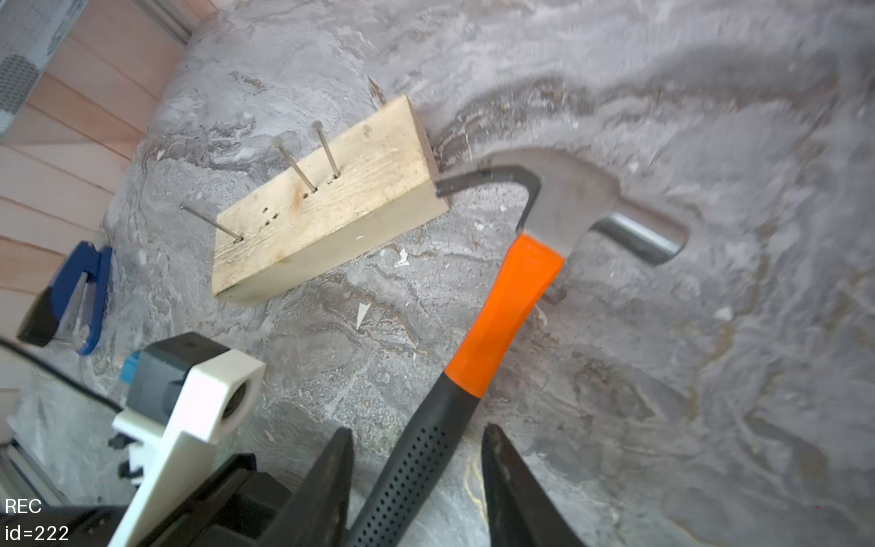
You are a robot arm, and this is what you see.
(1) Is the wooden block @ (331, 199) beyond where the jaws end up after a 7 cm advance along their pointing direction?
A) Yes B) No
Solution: A) Yes
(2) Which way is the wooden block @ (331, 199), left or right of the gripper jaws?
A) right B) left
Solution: B) left
